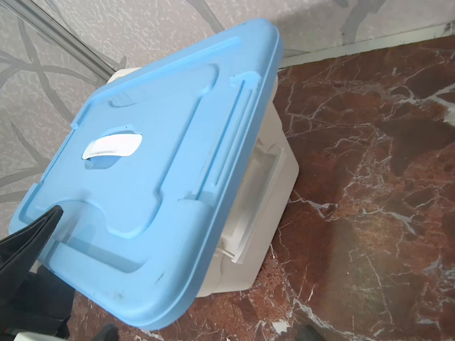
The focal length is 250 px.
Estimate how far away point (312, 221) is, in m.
0.32
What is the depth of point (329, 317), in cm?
27.9
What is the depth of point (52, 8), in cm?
55.1
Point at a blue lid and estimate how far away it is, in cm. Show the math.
Position in the image: (145, 204)
Edges: (81, 292), (256, 19)
Apparent size = sqrt((256 - 81)**2 + (292 - 19)**2) = 324 px
Actual size ~ 25.6 cm
Depth = focal length * actual size / apparent size = 250 * 25.6 / 324 = 19.8 cm
